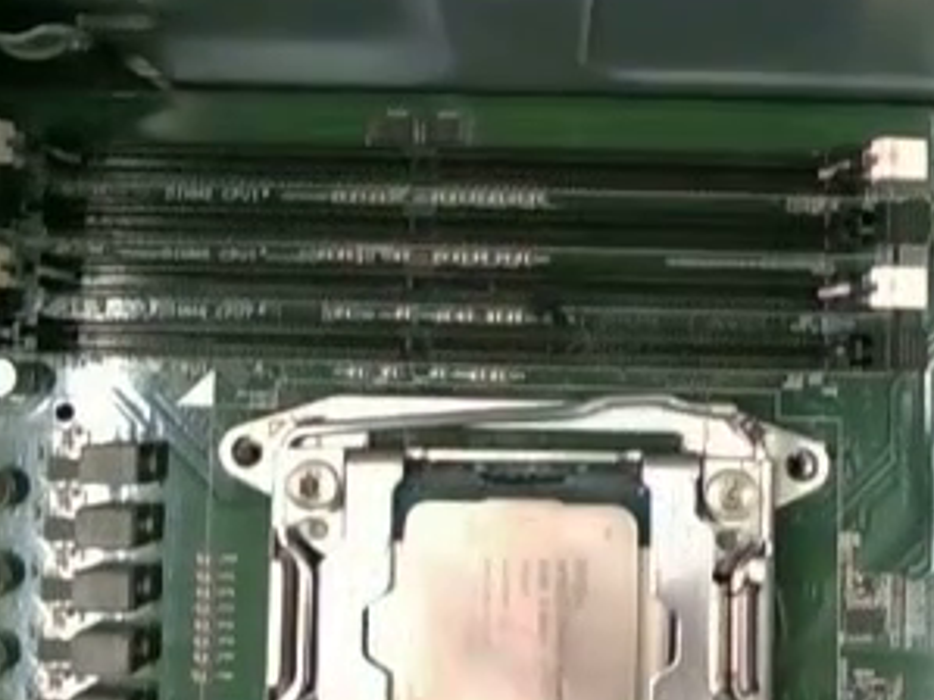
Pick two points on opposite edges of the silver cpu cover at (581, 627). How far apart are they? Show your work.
Real size ≈ 8.2 cm
Endpoints: (269, 623), (769, 630)
Size in pixels = √((769 − 269)² + (630 − 623)²) = 500 px
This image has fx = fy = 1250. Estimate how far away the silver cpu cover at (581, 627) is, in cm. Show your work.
Depth = focal length × real size / size in pixels = 1250 × 8.2 / 500 = 20.5 cm
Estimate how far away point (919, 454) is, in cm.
21.1
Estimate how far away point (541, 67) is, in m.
0.204
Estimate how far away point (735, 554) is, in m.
0.204
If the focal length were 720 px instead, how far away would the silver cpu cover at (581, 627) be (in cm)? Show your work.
Depth = focal length × real size / size in pixels = 720 × 8.2 / 500 = 11.8 cm
